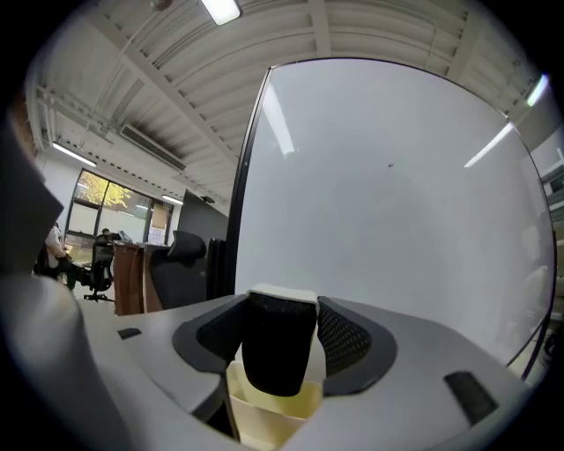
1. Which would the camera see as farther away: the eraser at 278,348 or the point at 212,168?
point at 212,168
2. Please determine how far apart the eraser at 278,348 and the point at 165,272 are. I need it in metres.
0.916
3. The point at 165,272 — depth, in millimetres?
627
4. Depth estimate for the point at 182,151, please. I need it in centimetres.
228.7
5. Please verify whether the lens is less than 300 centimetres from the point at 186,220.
yes
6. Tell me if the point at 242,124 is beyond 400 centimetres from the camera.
no
